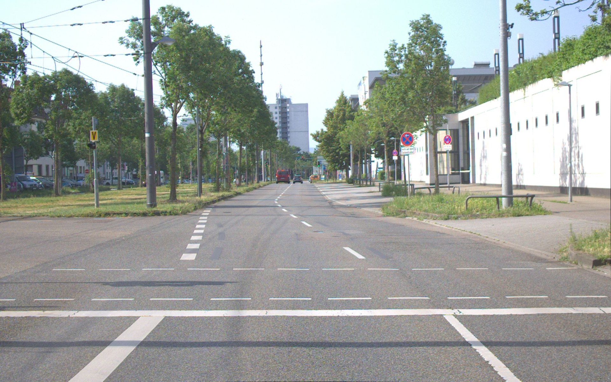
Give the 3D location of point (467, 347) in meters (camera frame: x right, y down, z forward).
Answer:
(1.45, 1.40, 9.63)

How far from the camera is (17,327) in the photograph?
1094cm

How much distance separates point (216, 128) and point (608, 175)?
80.2ft

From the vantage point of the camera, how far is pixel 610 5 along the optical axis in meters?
19.5

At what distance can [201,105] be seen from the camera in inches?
2038

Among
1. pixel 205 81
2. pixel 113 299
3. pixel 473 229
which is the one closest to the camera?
pixel 113 299

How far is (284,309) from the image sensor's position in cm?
1222

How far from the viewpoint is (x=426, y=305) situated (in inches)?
492

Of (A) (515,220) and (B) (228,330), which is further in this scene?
(A) (515,220)

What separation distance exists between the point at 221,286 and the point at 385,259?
551 centimetres

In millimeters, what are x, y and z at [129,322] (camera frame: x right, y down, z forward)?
(-1790, 1378, 11204)

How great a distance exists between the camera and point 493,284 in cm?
1510

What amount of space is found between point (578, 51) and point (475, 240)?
28.2 m

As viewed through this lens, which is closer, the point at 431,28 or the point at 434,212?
the point at 434,212

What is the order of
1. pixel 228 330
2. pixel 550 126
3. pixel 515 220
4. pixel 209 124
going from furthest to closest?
pixel 209 124
pixel 550 126
pixel 515 220
pixel 228 330

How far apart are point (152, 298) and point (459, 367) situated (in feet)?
18.3

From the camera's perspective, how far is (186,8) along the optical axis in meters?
49.9

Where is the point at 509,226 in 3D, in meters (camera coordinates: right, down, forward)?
(5.56, 1.06, 29.39)

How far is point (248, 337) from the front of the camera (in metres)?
10.1

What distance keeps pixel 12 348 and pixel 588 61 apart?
4241cm

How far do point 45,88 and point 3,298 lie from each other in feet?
205

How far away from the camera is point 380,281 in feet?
50.5

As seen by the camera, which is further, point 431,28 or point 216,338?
point 431,28
